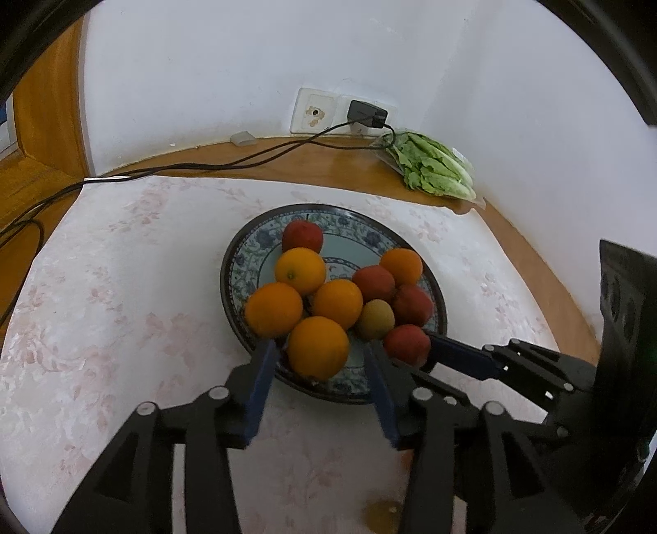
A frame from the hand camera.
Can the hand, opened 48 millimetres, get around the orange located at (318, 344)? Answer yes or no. Yes
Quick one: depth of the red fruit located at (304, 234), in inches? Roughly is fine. 7 inches
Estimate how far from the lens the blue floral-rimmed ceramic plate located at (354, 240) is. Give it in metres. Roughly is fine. 0.23 metres
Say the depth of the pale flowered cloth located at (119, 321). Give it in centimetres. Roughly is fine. 13 centimetres
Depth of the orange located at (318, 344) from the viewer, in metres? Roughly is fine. 0.12 metres
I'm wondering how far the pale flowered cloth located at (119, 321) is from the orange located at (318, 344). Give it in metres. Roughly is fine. 0.13 metres
